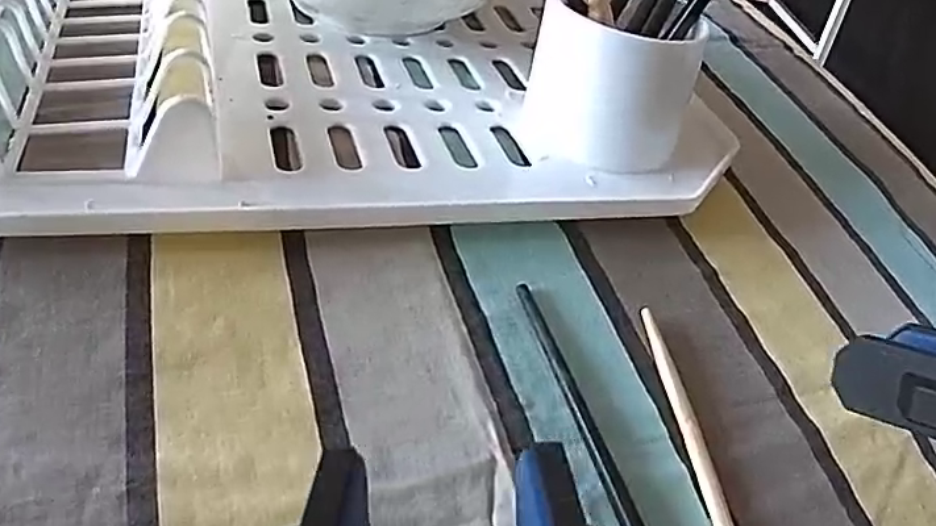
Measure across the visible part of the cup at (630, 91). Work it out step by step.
Real size ≈ 6.5 cm
Edge pixels: (531, 71), (690, 103)
Size in pixels = √((690 - 531)² + (103 - 71)²) = 162 px
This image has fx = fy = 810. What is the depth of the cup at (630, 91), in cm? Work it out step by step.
Distance from the camera = focal length × real size / size in pixels = 810 × 6.5 / 162 = 32.5 cm
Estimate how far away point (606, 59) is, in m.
0.291
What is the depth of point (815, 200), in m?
0.365
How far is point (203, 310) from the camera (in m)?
0.238
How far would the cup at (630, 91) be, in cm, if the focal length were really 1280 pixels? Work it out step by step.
Distance from the camera = focal length × real size / size in pixels = 1280 × 6.5 / 162 = 51.4 cm
